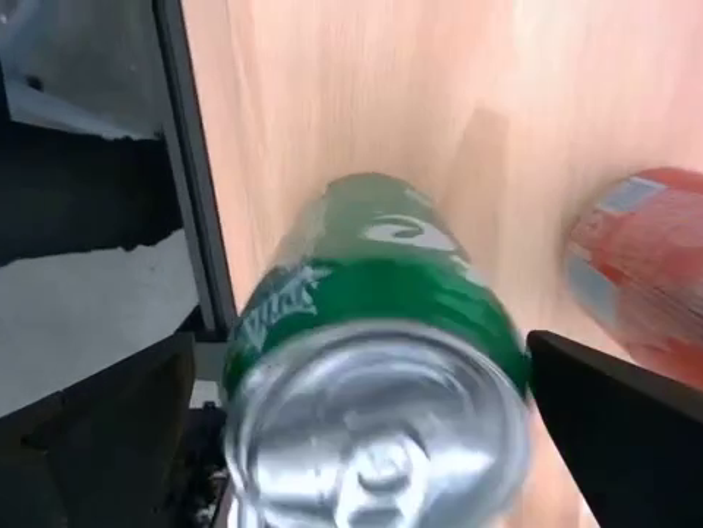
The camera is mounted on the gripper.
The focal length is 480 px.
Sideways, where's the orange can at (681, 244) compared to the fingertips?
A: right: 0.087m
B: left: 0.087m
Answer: A
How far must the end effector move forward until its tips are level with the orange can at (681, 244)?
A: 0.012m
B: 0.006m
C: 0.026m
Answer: C
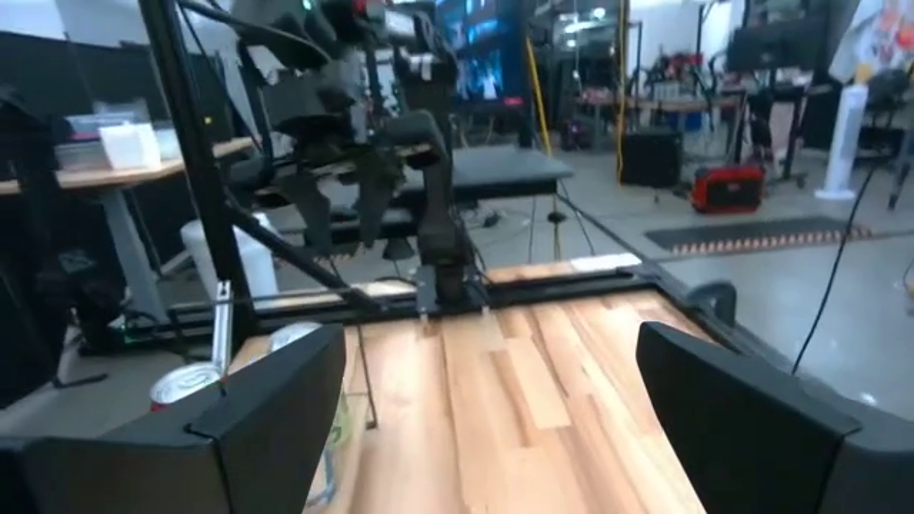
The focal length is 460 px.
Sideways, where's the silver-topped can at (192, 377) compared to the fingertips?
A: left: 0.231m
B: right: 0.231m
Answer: A
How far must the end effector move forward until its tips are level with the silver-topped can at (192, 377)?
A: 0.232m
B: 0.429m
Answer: A
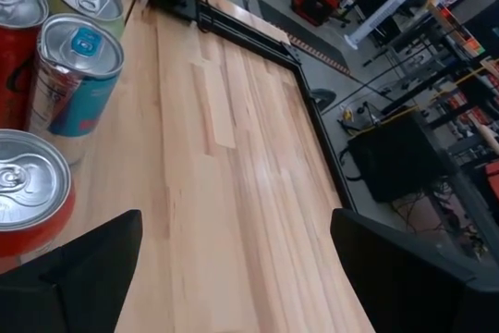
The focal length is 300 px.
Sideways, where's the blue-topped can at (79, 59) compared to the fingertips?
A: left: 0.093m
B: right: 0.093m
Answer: A
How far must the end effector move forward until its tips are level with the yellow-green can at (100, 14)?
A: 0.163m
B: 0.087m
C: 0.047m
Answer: A
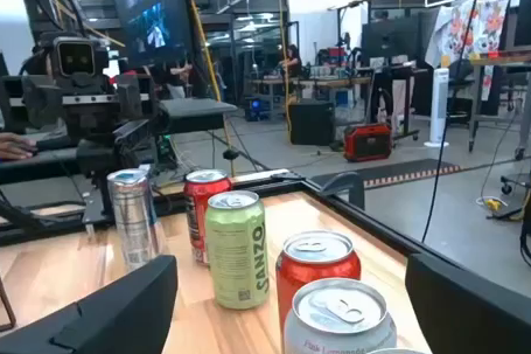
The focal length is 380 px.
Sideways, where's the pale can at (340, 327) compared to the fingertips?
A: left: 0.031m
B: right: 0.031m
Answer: B
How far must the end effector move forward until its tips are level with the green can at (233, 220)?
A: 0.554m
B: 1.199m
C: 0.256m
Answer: C
